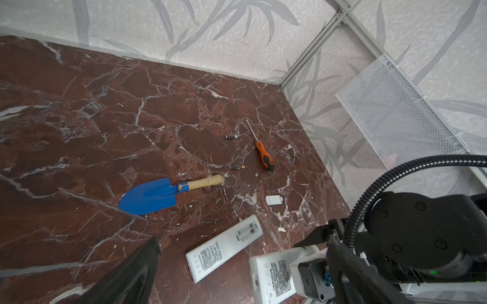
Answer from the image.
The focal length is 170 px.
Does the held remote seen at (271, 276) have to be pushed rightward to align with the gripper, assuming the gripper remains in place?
no

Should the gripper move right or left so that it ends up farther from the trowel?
right

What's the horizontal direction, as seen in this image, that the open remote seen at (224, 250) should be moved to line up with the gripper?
right

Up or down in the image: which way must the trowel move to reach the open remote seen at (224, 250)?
down

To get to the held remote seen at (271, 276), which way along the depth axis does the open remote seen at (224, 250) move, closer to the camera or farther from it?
closer

